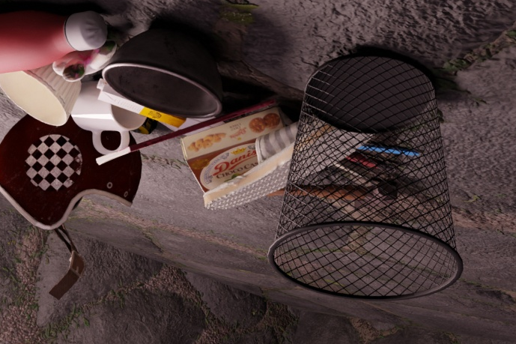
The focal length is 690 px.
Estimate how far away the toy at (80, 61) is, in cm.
86.5
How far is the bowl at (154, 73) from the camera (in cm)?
81.5
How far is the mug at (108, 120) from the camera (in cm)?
100.0
